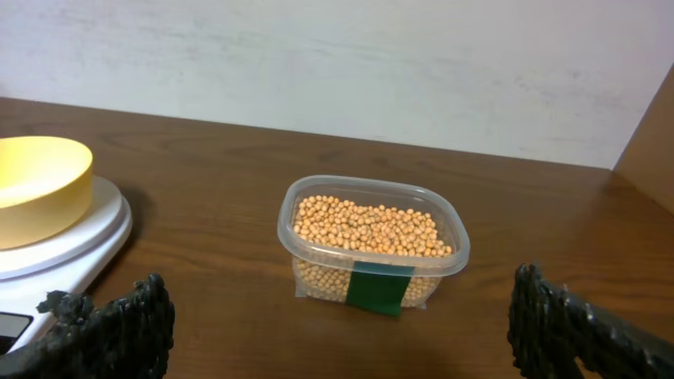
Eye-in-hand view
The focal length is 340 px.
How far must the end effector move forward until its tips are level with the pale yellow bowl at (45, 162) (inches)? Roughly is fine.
9in

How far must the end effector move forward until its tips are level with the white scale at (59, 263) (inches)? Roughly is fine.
6in

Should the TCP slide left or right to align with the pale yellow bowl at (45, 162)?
left

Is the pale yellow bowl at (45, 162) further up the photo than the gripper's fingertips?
yes

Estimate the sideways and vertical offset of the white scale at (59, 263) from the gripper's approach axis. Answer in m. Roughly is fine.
left: 0.22m and down: 0.10m

